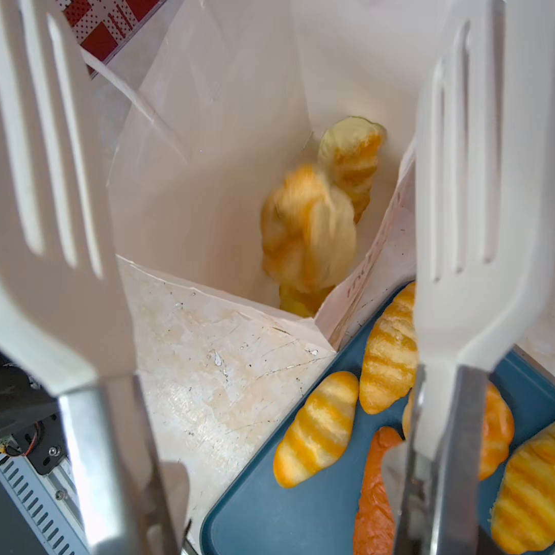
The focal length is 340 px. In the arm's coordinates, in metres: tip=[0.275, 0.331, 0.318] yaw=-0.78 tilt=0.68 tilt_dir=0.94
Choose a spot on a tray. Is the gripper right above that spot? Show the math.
Tray: at (275, 538)
Going straight down, the gripper lands at: (322, 406)
Error right in the picture: about -0.056 m
Error up in the picture: about -0.134 m
Picture right, in the arm's axes = (cos(yaw), sin(yaw)) = (cos(-0.78), sin(-0.78)) = (0.711, -0.703)
Picture up, in the arm's axes = (-sin(yaw), cos(yaw)) = (0.703, 0.711)
Move = error right * picture right + error up * picture up = -0.056 * (0.711, -0.703) + (-0.134) * (0.703, 0.711) = (-0.134, -0.056) m
Goal = tip + move = (0.275, 0.331) + (-0.134, -0.056) = (0.141, 0.275) m
Distance to move = sqrt((-0.134)^2 + (-0.056)^2) = 0.145 m
Lined up (within 0.02 m)? 0.145 >= 0.02, so no
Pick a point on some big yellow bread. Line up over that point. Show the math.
Big yellow bread: at (312, 445)
Going straight down, the gripper lands at: (322, 406)
Error right in the picture: about -0.011 m
Error up in the picture: about -0.036 m
Picture right, in the arm's axes = (cos(yaw), sin(yaw)) = (cos(-0.78), sin(-0.78)) = (0.711, -0.703)
Picture up, in the arm's axes = (-sin(yaw), cos(yaw)) = (0.703, 0.711)
Move = error right * picture right + error up * picture up = -0.011 * (0.711, -0.703) + (-0.036) * (0.703, 0.711) = (-0.033, -0.018) m
Goal = tip + move = (0.275, 0.331) + (-0.033, -0.018) = (0.242, 0.313) m
Distance to move = sqrt((-0.033)^2 + (-0.018)^2) = 0.038 m
Lined up before the move (within 0.02 m)? 0.038 >= 0.02, so no
